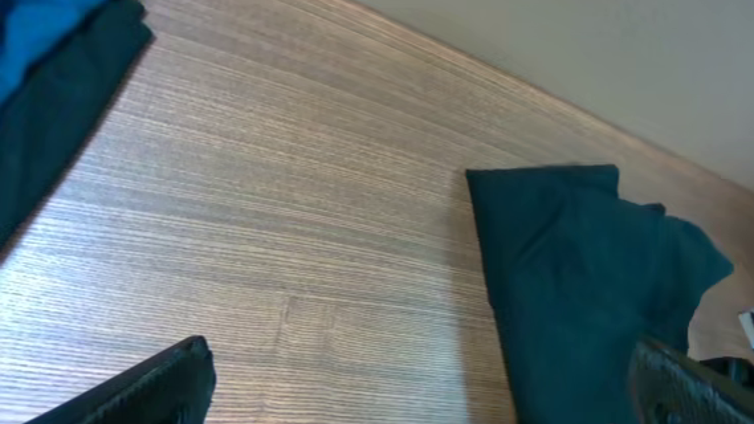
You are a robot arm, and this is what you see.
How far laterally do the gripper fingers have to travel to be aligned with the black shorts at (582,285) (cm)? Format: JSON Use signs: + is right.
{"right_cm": 15.5}
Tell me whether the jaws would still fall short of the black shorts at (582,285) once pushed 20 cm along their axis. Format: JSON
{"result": true}
